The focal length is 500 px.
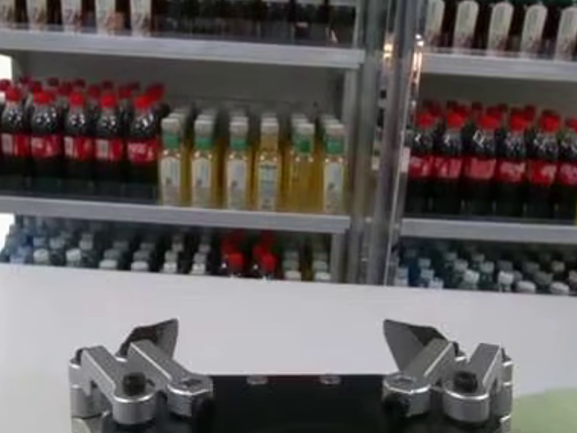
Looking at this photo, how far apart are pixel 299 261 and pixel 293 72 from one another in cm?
52.6

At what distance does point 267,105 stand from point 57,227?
0.658 metres

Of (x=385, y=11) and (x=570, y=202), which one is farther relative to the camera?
(x=570, y=202)

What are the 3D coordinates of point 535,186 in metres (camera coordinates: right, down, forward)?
(0.553, -0.067, 1.169)

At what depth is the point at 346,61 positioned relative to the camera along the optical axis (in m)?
1.064

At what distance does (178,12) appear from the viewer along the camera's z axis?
105.2 centimetres

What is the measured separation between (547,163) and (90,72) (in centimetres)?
117.6

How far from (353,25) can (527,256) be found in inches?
31.41

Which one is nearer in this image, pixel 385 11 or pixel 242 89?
pixel 385 11

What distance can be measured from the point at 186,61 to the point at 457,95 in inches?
29.91

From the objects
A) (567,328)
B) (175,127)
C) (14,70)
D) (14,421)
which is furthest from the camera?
(14,70)

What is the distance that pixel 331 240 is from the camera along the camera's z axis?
53.48 inches

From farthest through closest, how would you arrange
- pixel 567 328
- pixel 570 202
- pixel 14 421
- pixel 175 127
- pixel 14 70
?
pixel 14 70 → pixel 570 202 → pixel 175 127 → pixel 567 328 → pixel 14 421

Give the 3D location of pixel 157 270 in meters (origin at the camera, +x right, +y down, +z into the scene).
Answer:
(-0.322, 0.132, 1.213)

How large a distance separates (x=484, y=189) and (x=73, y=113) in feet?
3.060

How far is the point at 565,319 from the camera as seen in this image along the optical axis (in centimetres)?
56.9

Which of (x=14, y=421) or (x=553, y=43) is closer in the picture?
(x=14, y=421)

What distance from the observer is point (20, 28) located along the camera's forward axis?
1032mm

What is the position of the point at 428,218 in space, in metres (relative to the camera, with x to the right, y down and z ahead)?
(0.312, 0.005, 1.153)

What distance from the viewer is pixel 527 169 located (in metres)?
1.166

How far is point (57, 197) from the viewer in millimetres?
1096

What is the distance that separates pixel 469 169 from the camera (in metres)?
1.154

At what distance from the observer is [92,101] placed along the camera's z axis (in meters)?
1.097
